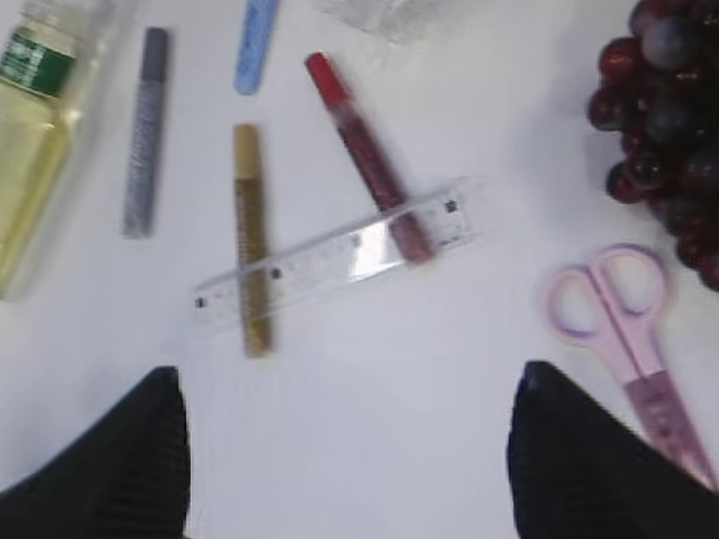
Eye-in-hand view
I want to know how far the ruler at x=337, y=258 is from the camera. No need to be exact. It's 37 centimeters away.
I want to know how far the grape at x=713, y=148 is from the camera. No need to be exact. It's 27 centimeters away.
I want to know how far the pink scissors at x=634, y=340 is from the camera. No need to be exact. It's 31 centimeters away.
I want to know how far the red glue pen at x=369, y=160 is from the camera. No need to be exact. It's 36 centimeters away.
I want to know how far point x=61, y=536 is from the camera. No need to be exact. It's 7 centimeters away.
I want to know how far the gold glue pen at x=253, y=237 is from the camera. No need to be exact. It's 40 centimeters away.
